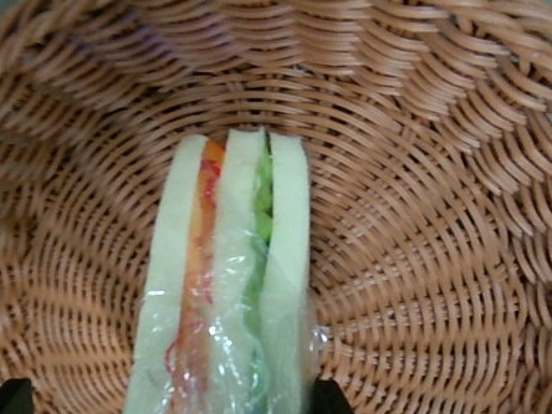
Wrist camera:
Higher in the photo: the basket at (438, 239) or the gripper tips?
the basket at (438, 239)
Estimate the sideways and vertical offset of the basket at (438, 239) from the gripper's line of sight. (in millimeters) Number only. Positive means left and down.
-103, -43
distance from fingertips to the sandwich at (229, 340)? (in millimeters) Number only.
31
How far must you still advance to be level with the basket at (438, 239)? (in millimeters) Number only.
41
